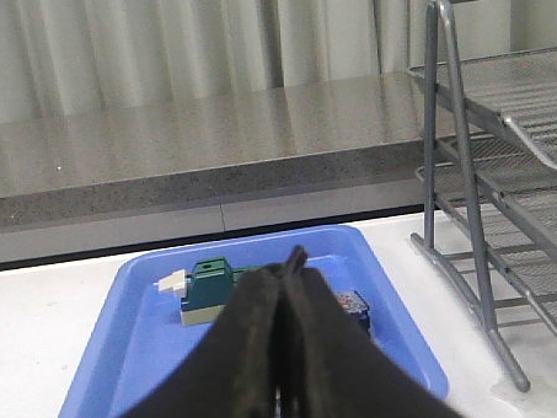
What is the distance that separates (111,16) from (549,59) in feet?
3.070

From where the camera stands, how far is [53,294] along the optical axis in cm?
68.3

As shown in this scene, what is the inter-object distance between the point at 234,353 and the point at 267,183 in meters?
0.664

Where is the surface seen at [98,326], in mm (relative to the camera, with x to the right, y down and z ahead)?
(-159, 103, 544)

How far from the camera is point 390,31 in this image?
1.305 metres

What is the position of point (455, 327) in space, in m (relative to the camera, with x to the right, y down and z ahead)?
(0.149, 0.099, 0.518)

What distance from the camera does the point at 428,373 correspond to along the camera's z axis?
0.415 meters

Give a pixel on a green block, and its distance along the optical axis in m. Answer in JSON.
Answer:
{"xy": [212, 287], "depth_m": 0.560}

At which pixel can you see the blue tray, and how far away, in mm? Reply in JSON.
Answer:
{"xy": [143, 357], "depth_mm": 533}

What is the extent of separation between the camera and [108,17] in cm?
128.6

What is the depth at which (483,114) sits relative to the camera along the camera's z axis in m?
0.428

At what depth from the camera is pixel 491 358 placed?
0.471 meters

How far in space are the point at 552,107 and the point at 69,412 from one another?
0.466 metres

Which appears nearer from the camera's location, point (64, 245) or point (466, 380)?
point (466, 380)

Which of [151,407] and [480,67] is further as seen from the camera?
[480,67]

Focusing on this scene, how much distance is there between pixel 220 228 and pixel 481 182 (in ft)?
1.292

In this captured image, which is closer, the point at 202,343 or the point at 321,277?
the point at 202,343

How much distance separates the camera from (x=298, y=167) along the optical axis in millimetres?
742

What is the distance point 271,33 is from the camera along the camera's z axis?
1327 mm
